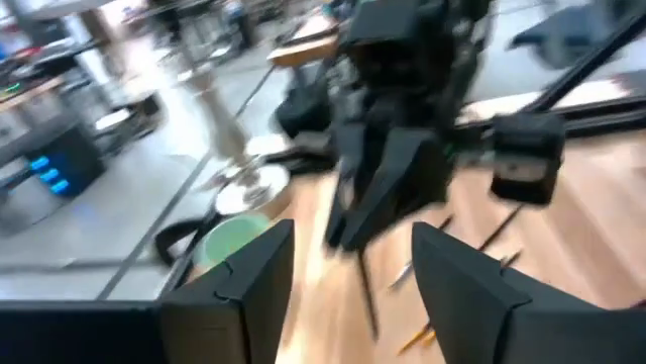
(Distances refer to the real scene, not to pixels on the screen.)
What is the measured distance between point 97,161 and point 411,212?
3.651m

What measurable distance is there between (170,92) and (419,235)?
5.198 m

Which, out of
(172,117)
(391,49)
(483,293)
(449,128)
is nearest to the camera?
(483,293)

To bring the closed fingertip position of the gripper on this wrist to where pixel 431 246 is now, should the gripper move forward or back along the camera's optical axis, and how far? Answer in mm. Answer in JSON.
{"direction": "back", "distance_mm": 21}

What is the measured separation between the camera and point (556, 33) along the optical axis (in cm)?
154.7

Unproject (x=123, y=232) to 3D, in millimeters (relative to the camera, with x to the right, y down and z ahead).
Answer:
(-1374, 320, 2214)

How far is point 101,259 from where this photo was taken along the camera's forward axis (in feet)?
6.660

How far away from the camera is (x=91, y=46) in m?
3.709

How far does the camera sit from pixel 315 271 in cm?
43.7

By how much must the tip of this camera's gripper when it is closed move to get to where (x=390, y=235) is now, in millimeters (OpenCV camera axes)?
(80, 50, 345)

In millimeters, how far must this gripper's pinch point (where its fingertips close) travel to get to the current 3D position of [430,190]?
102

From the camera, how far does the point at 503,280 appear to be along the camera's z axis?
0.067m

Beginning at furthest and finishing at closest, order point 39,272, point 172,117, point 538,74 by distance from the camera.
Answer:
point 172,117, point 538,74, point 39,272

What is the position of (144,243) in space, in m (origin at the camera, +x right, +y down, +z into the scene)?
(-1.135, 0.365, 2.046)

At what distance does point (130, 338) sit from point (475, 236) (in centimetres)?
43.9

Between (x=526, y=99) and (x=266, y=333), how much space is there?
2.342 feet

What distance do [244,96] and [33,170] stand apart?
2.046m

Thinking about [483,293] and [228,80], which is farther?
[228,80]

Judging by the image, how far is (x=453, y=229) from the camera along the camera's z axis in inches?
17.11

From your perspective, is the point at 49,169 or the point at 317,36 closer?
the point at 317,36

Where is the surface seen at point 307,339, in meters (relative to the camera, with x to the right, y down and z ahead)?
(-0.020, 0.171, 0.363)

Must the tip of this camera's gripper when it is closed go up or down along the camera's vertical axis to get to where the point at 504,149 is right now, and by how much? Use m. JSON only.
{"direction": "up", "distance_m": 0.039}

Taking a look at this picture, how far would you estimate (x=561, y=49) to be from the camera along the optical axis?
1.545m

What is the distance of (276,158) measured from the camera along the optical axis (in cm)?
68.0

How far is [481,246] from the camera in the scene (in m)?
0.399

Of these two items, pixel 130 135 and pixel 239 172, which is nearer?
pixel 239 172

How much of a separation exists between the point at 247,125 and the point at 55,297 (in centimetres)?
192.5
